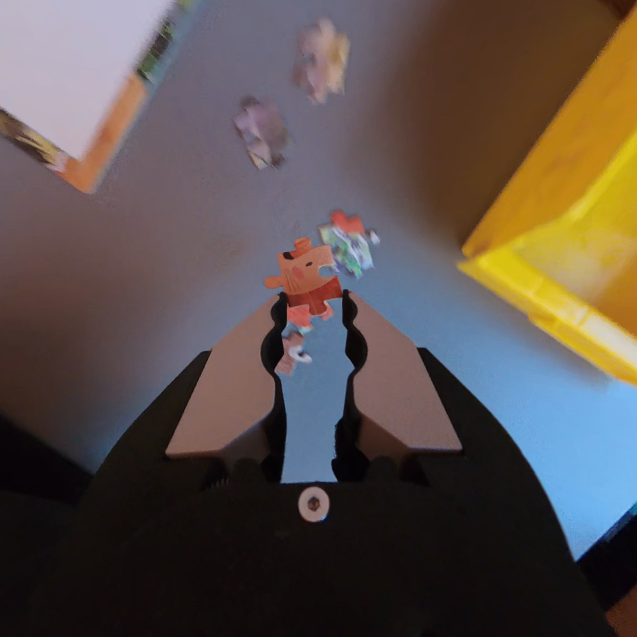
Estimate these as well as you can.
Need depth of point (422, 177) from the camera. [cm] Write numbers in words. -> Nineteen centimetres.
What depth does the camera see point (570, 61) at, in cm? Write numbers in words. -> Eighteen centimetres.
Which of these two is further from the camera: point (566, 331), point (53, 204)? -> Point (53, 204).
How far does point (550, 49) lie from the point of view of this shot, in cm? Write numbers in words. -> Eighteen centimetres.
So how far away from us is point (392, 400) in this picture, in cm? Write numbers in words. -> Eight centimetres.
